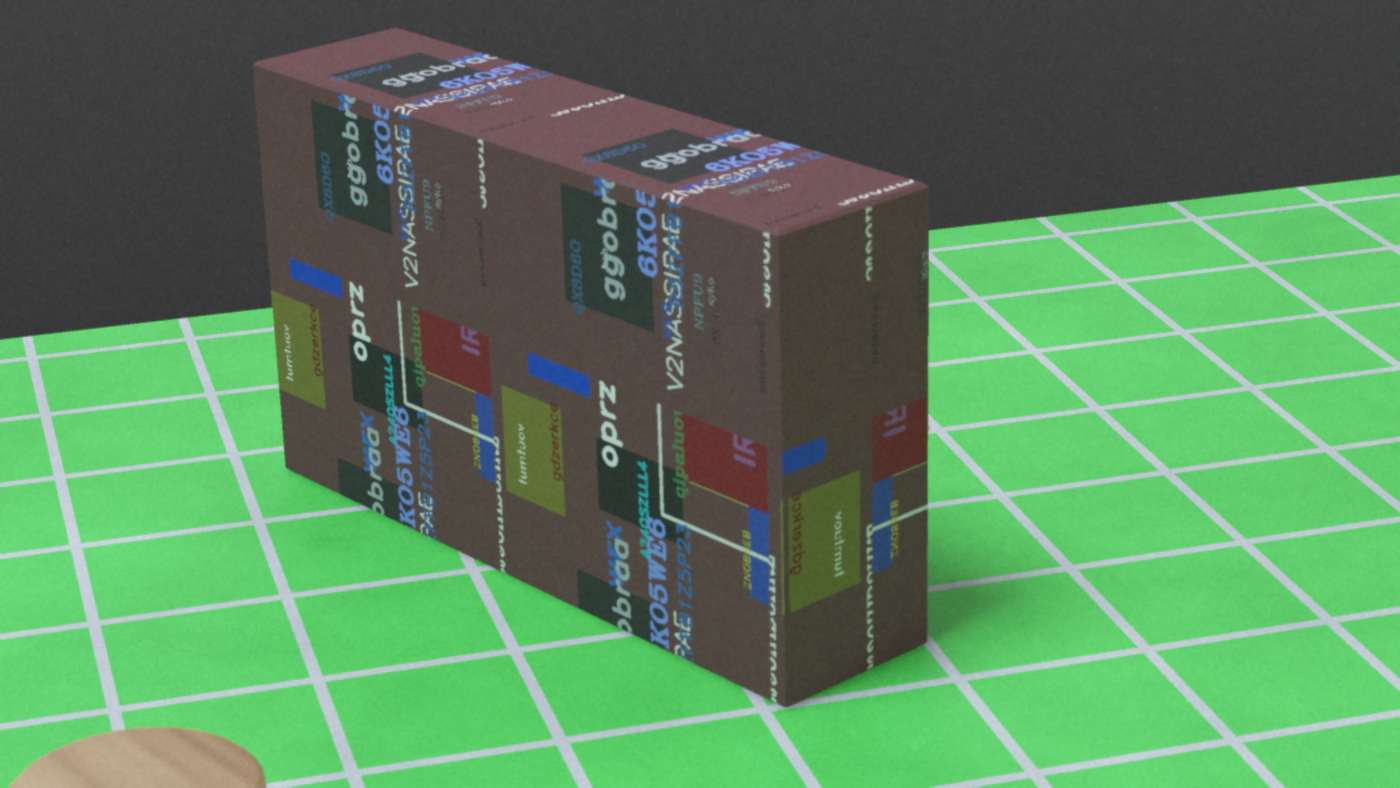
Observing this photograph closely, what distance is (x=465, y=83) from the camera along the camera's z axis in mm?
644

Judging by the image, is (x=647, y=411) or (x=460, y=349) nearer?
(x=647, y=411)

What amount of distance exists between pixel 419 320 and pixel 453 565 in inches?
2.09

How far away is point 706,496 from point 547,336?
0.05 meters

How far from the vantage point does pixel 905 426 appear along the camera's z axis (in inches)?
23.15

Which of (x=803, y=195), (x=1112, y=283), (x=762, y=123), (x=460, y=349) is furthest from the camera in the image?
(x=762, y=123)

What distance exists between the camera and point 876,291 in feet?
1.88

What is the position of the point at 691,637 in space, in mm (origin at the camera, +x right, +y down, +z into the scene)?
(-2, 48, 602)

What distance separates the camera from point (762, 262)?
555 mm

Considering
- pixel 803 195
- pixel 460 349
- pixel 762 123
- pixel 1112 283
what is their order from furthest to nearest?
pixel 762 123, pixel 1112 283, pixel 460 349, pixel 803 195

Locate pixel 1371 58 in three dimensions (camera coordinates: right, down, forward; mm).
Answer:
(867, -433, 3939)

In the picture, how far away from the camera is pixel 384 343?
0.66m

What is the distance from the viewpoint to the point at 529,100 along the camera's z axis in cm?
63.1

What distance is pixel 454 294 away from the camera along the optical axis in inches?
24.84

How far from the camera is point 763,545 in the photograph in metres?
0.58

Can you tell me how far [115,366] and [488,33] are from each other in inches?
134.98

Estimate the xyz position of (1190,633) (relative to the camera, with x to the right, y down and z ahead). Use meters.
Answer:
(0.098, 0.048, 0.613)

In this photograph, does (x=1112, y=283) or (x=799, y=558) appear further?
(x=1112, y=283)

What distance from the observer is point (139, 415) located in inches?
28.89

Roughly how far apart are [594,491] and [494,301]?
0.04 metres

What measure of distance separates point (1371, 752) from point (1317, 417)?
0.16m

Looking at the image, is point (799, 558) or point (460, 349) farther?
point (460, 349)

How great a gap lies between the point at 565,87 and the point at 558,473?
83 millimetres
